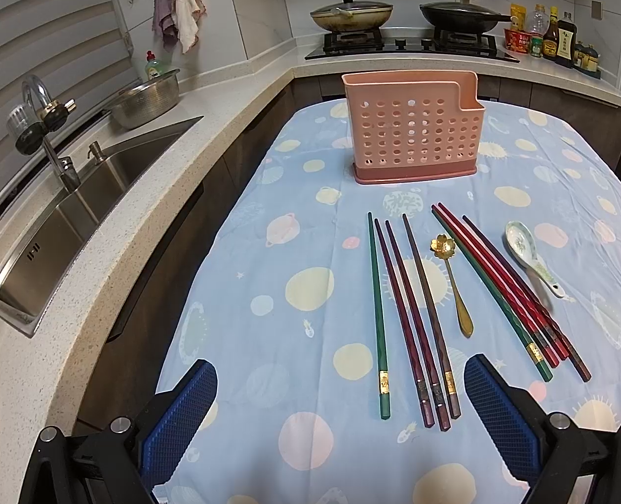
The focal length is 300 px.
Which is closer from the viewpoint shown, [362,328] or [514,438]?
[514,438]

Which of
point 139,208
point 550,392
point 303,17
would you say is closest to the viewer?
point 550,392

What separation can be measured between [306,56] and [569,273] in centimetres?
101.6

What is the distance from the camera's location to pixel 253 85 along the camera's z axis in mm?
748

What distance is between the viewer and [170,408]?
7.6 cm

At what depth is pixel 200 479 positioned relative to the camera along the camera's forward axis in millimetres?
188

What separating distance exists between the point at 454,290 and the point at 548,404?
0.146 m

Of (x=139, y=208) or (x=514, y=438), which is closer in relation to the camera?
(x=514, y=438)

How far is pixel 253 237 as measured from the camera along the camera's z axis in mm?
376

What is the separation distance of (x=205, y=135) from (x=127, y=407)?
0.472 metres

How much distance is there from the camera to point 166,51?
0.830m

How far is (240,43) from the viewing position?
2.656 ft

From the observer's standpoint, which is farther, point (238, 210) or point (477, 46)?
point (477, 46)

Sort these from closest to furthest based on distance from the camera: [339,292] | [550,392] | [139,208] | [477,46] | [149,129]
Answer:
[550,392]
[339,292]
[139,208]
[149,129]
[477,46]

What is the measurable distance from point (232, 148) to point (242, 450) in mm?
548

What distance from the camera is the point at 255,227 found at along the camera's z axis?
15.33 inches

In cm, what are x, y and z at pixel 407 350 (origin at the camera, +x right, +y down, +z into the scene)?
(8.2, 8.3, 23.9)

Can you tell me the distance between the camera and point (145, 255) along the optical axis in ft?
1.170

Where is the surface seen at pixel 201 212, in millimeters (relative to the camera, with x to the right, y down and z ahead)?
(-186, -68, 492)

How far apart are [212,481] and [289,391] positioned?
0.107 meters

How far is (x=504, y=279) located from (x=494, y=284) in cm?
1.3

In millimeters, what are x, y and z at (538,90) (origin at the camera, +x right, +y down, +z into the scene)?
(728, -556, 683)

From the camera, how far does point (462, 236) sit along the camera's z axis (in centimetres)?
31.0
